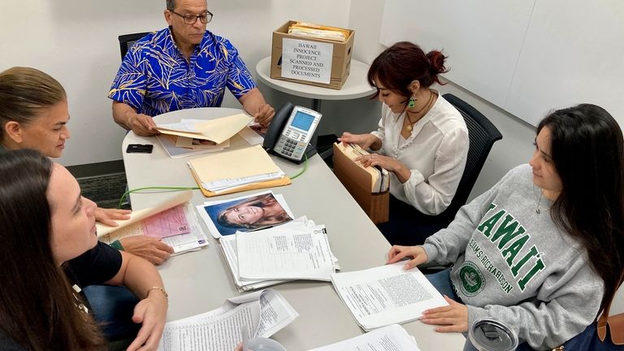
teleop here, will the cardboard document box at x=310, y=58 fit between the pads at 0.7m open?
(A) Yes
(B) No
(A)
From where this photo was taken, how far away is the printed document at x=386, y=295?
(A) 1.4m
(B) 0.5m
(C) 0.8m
(A)
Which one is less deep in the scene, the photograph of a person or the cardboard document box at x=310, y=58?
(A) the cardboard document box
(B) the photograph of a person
(B)
